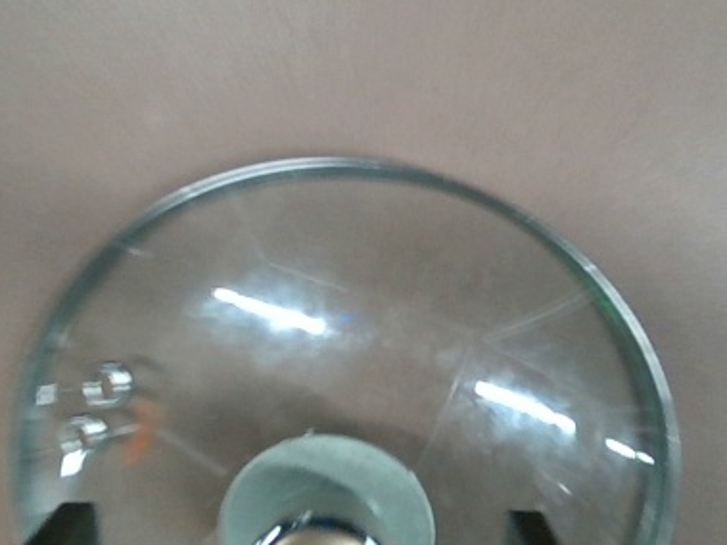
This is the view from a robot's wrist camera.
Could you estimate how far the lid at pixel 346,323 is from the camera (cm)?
Approximately 26.1 cm
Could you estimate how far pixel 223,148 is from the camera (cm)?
Approximately 24.9 cm
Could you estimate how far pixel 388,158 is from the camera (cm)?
Approximately 24.9 cm
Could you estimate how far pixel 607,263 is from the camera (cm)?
Approximately 25.6 cm
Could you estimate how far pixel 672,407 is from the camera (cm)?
Approximately 26.5 cm
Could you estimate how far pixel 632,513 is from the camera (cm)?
Approximately 27.4 cm
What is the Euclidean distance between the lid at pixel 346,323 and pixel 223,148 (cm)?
Approximately 7.3 cm
